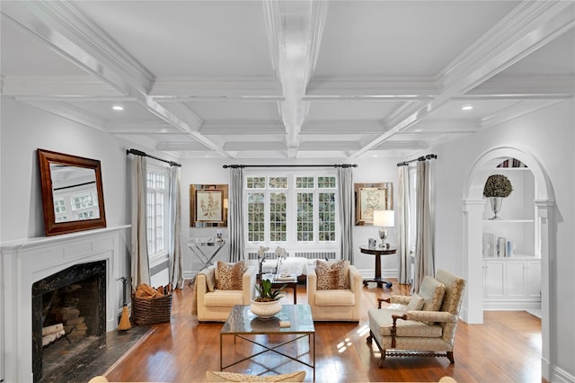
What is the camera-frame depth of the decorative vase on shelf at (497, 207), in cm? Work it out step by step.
Edges: (495, 196), (495, 219)
Physical size across the view ≈ 35.2 cm
Size in the image = 219 - 196 = 23 px
Focal length ≈ 360 px
Distance from the camera = focal length * physical size / size in the image = 360 * 35.2 / 23 = 551.0 cm
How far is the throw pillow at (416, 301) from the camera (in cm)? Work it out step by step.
Edges: (406, 304), (423, 304)
Physical size across the view ≈ 18.6 cm
Size in the image = 423 - 406 = 17 px
Distance from the camera = focal length * physical size / size in the image = 360 * 18.6 / 17 = 393.9 cm
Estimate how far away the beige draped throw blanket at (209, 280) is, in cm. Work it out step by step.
Edges: (209, 265), (209, 292)
Physical size across the view ≈ 37.4 cm
Size in the image = 292 - 265 = 27 px
Distance from the camera = focal length * physical size / size in the image = 360 * 37.4 / 27 = 498.7 cm
